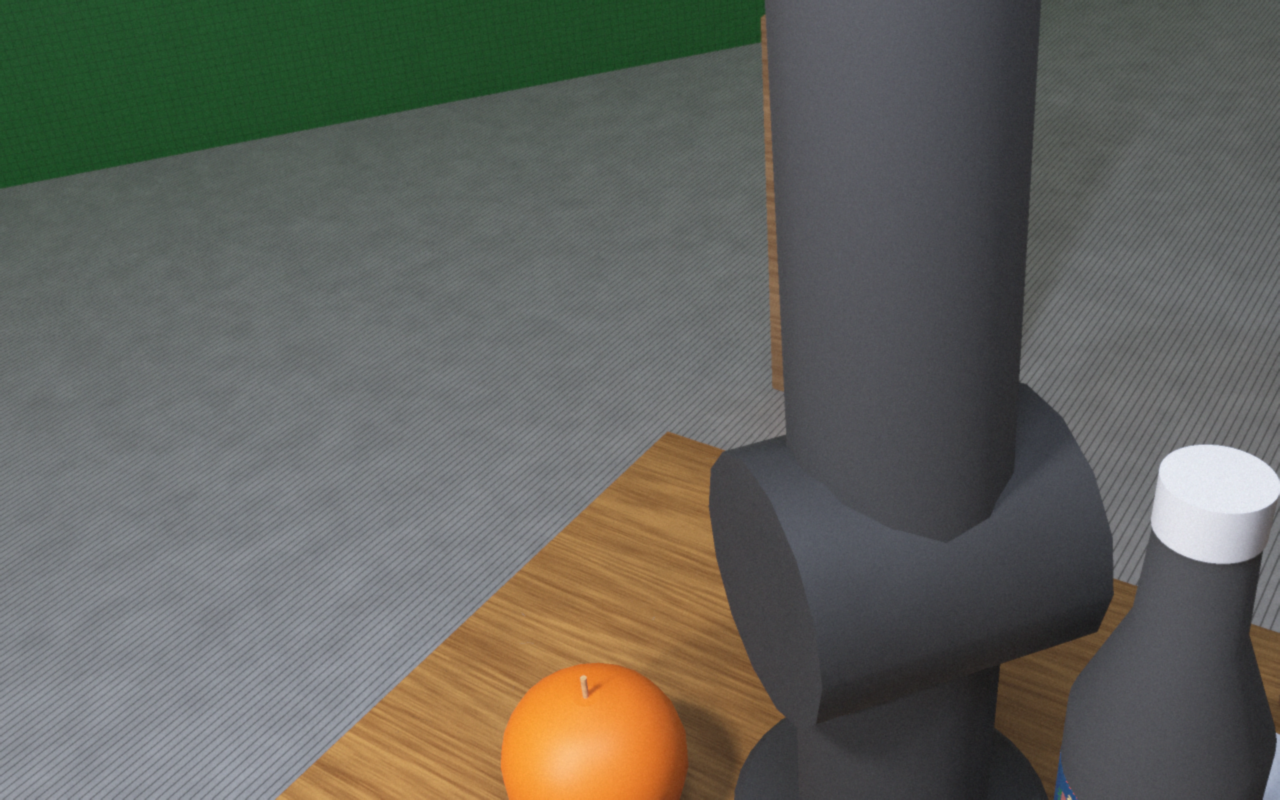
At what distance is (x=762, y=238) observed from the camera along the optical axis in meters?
2.41

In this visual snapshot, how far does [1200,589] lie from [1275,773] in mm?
234

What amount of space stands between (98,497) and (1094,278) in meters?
1.59

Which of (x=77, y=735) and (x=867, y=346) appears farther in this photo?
(x=77, y=735)

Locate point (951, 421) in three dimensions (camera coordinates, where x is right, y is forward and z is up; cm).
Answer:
(8.8, 37.9, -0.6)

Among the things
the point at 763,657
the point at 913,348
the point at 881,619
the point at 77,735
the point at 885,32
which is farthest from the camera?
the point at 77,735

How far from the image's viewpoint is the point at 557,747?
1.690ft

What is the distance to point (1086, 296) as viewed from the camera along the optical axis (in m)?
2.15

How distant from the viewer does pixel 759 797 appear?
0.52 m

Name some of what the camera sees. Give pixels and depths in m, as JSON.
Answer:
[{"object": "bottle", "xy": [1182, 649], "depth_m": 0.374}]

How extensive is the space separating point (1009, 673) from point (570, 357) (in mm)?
1551

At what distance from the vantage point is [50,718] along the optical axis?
1.56 m

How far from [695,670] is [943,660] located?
234 mm

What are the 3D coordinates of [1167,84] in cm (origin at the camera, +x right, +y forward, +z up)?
(111.9, 283.6, 66.9)

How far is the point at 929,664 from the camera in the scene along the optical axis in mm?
411

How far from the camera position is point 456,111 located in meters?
3.04

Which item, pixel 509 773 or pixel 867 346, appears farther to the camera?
pixel 509 773

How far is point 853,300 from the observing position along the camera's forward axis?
0.36m
